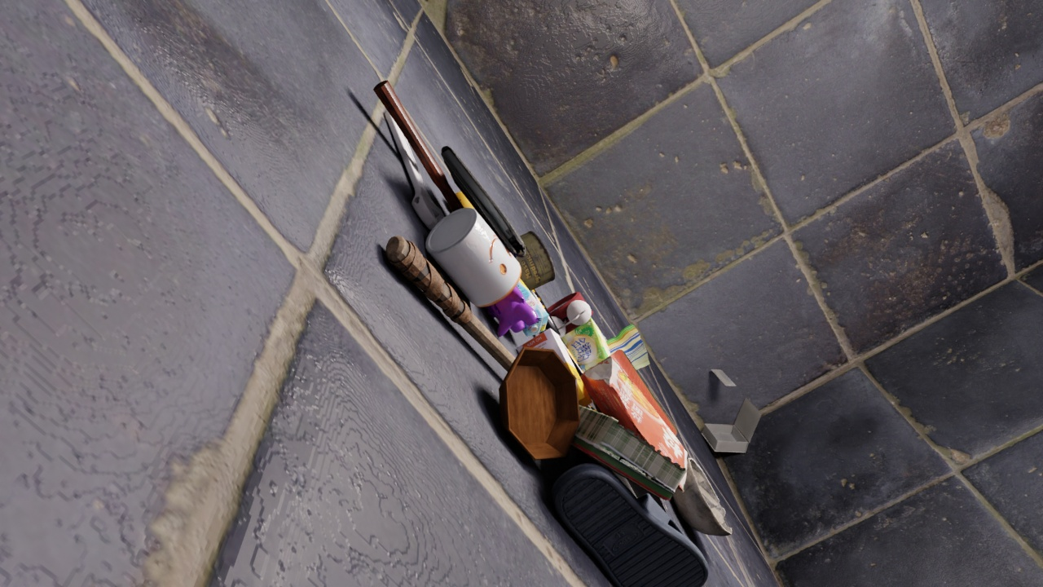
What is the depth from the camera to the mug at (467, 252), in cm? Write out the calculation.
Opposite edges: (442, 218), (507, 295)
True size across the view ~ 13.0 cm
Size in the image = sqrt((507 - 442)**2 + (295 - 218)**2) = 101 px
Focal length ~ 750 px
Distance from the camera = focal length * true size / size in the image = 750 * 13.0 / 101 = 96.5 cm
